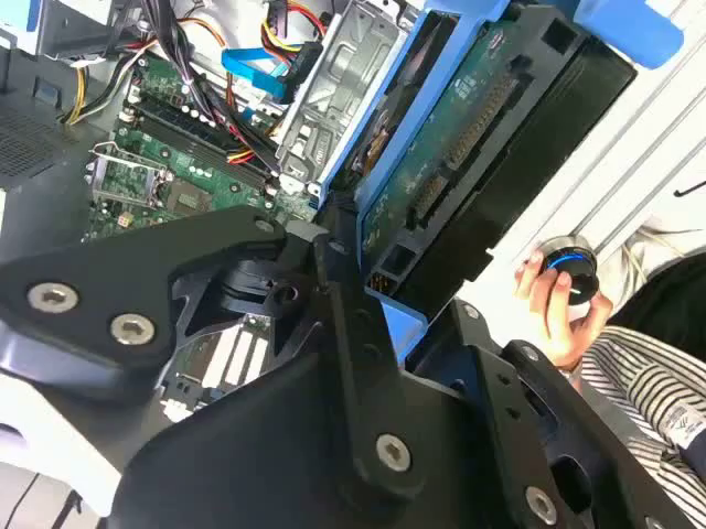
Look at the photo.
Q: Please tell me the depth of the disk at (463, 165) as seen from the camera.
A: 0.102 m
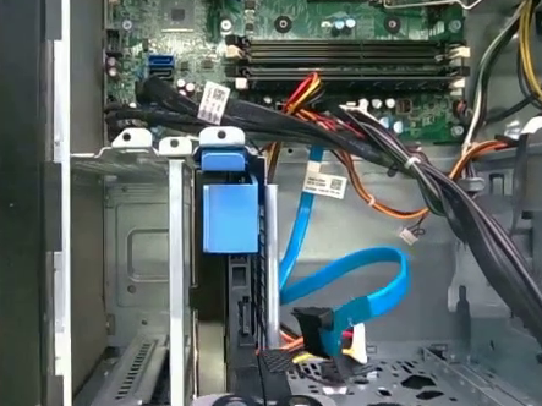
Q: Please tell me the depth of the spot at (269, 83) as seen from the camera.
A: 0.302 m
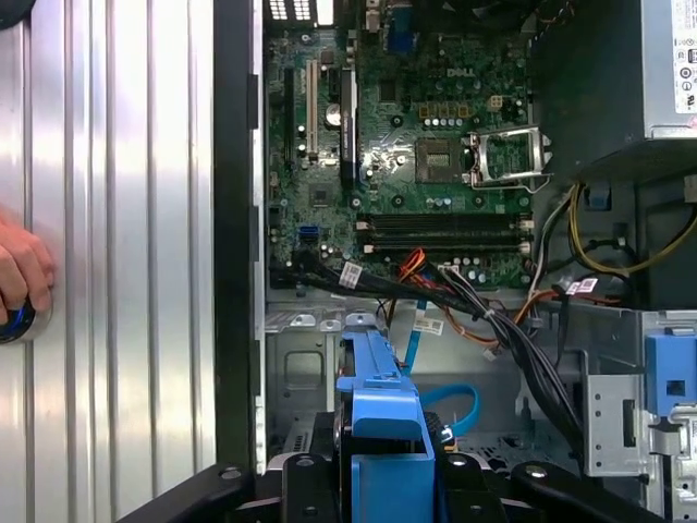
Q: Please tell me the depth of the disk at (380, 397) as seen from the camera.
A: 0.119 m
